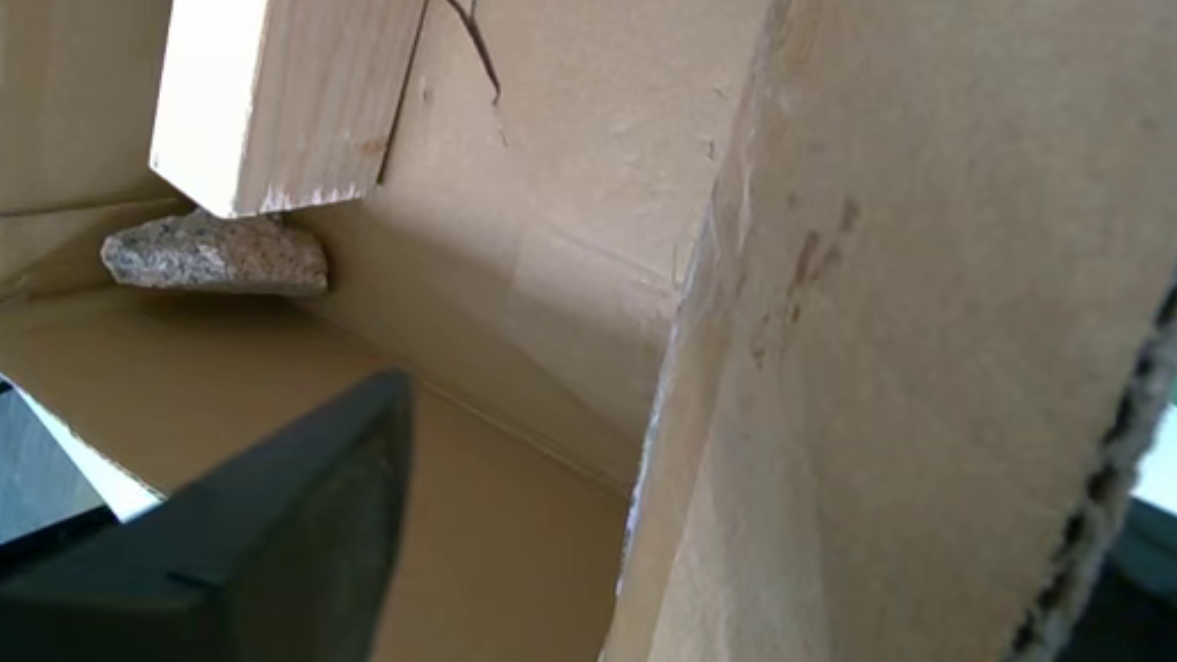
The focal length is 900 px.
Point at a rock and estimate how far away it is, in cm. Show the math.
Position in the image: (206, 253)
Opposite edges: (104, 244), (324, 258)
Apparent size = √((324 - 104)² + (258 - 244)²) = 220 px
Physical size ≈ 6.8 cm
Distance = focal length × physical size / apparent size = 900 × 6.8 / 220 = 27.8 cm
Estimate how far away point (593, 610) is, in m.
0.206
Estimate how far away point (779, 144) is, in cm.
9.1
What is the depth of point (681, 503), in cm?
10.6
